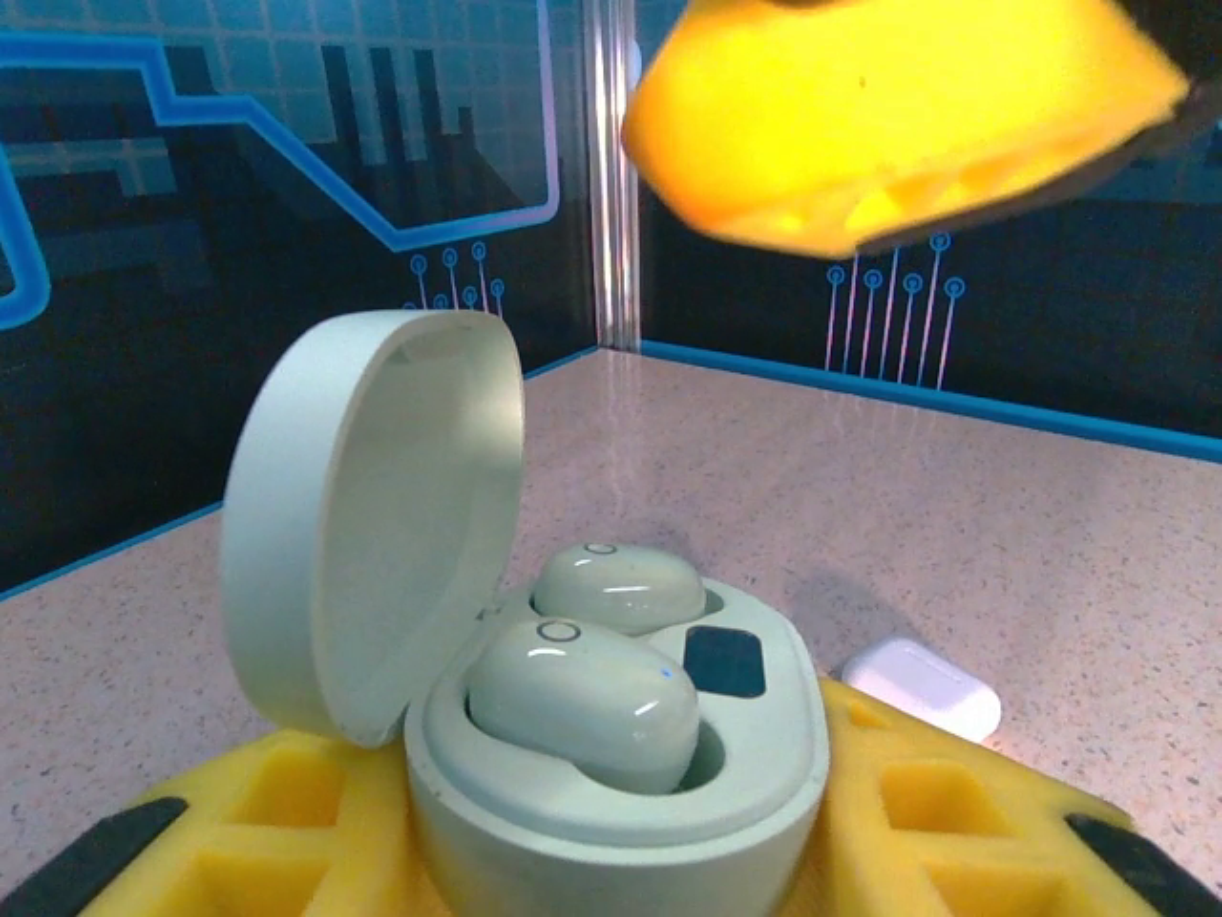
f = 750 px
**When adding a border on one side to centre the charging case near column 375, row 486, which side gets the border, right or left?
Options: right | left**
left

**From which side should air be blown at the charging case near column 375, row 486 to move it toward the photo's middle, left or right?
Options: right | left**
left

